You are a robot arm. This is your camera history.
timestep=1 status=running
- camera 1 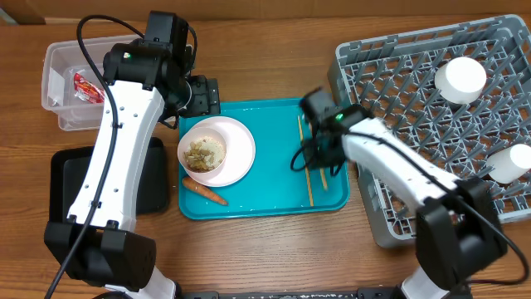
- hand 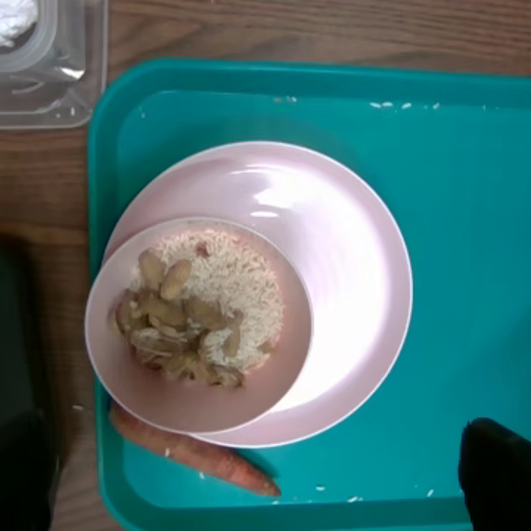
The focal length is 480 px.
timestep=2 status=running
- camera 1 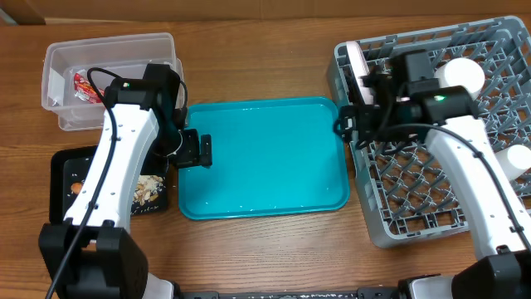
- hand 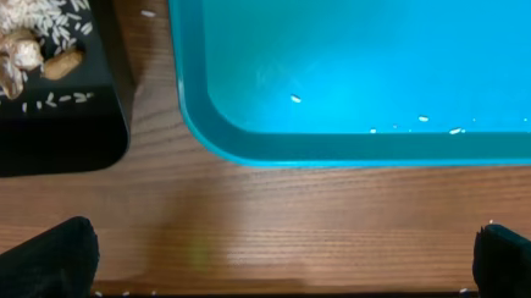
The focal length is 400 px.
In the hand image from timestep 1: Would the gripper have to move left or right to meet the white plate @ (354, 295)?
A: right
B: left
A
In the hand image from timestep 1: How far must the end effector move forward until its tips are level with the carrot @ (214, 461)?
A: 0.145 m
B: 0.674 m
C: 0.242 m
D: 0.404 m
A
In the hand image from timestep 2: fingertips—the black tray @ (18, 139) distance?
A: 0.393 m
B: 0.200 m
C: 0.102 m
B
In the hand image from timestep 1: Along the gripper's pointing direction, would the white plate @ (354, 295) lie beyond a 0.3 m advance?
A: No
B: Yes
A
